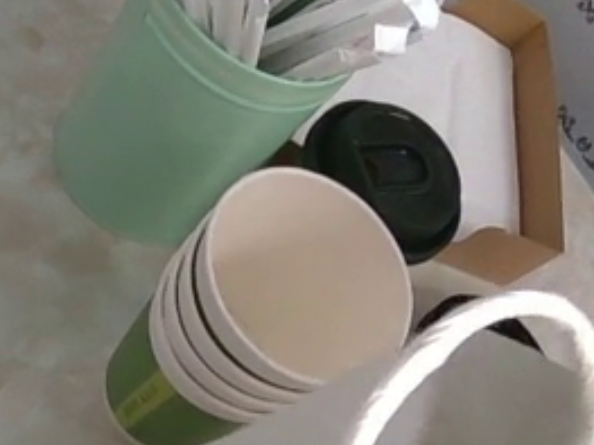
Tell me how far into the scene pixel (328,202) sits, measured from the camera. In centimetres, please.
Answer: It's roughly 35.7 centimetres from the lens.
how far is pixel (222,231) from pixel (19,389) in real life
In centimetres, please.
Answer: approx 14.9 centimetres
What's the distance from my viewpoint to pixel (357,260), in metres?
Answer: It's about 0.363 metres away.
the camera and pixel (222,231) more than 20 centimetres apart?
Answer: Yep
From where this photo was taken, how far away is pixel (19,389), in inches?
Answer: 16.4 inches or so.
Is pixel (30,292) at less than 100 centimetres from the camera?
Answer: Yep
